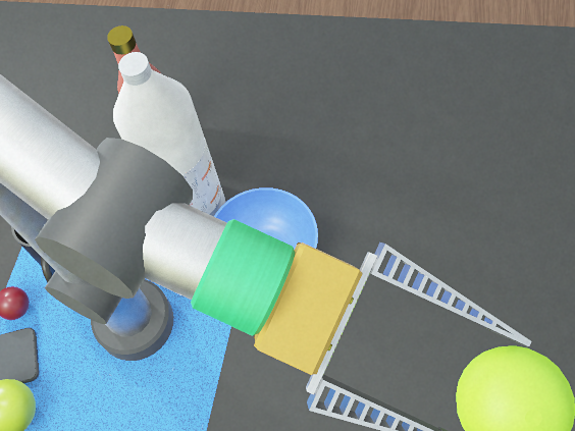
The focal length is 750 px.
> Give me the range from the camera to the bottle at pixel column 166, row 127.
~30.8 inches.
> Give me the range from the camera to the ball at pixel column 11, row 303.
~36.5 inches.
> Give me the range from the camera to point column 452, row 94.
~41.7 inches.
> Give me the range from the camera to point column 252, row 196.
~38.1 inches.
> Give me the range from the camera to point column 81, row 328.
~37.3 inches.
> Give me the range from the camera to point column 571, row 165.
~39.1 inches.
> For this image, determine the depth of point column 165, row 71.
~44.3 inches.
